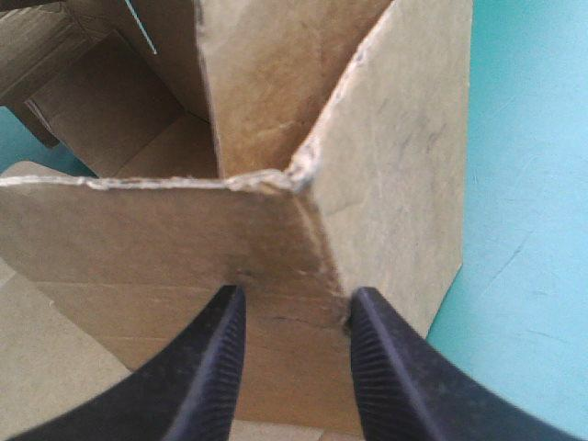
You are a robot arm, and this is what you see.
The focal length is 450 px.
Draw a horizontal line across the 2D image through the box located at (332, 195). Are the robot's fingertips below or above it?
The robot's fingertips appear below the box located at (332, 195) in the 2D image.
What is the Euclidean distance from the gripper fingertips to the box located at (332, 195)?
It's 1.6 inches.
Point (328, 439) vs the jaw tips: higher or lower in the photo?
In the photo, point (328, 439) appears lower than the jaw tips.
